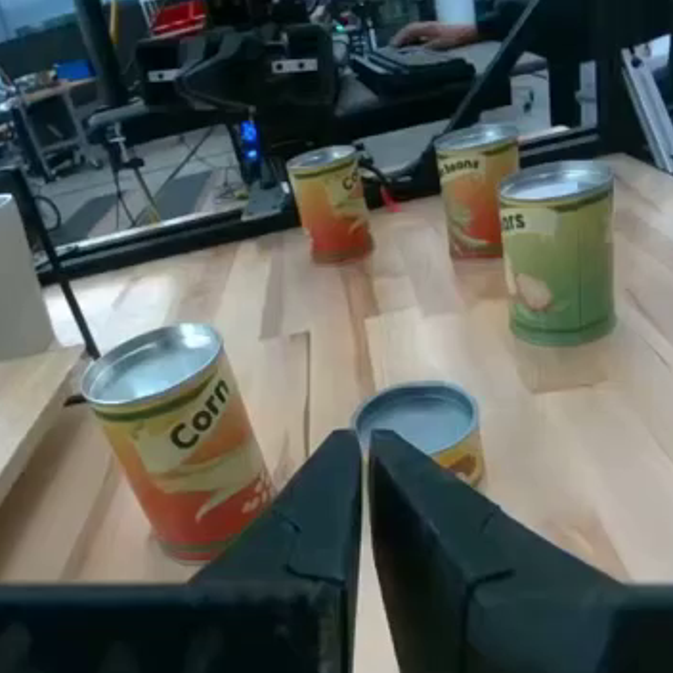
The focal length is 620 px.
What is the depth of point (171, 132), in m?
1.111
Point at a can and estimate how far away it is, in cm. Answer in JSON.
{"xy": [159, 389], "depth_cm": 26.9}
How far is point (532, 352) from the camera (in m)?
0.391
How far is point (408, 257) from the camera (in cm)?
57.5
